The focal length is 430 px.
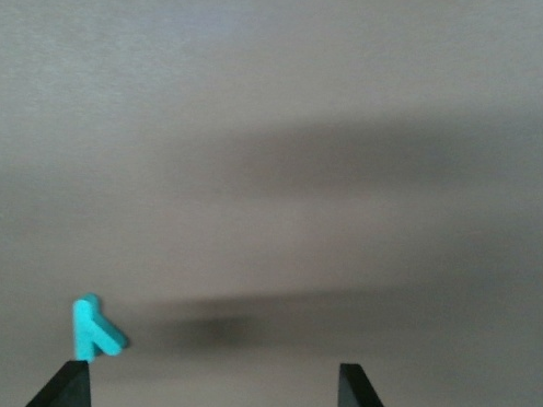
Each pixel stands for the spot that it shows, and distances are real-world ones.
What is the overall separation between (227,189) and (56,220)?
82mm

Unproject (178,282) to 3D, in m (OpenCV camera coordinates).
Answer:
(-0.045, 0.038, 0.200)

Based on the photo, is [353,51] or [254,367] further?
[254,367]

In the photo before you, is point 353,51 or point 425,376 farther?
point 425,376

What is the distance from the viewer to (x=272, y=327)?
206 millimetres

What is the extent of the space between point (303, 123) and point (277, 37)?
0.119ft

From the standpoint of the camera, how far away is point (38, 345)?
0.208 m

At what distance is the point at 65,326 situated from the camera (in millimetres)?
205

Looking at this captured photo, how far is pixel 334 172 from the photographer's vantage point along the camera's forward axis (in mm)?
189

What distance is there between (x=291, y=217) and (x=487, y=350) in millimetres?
118

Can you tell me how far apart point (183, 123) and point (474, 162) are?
127mm

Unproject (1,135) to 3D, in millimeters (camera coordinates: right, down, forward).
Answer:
(-121, -31, 184)

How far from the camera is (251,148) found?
0.611ft

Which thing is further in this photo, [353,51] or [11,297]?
[11,297]

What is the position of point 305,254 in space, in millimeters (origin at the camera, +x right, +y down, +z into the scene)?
(16, 24, 198)

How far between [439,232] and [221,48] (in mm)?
125

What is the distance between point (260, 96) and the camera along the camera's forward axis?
18.1 centimetres

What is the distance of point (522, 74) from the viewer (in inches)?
7.11

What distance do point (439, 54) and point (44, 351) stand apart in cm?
23.3

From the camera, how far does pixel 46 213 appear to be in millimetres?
192

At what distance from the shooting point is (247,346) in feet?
0.684
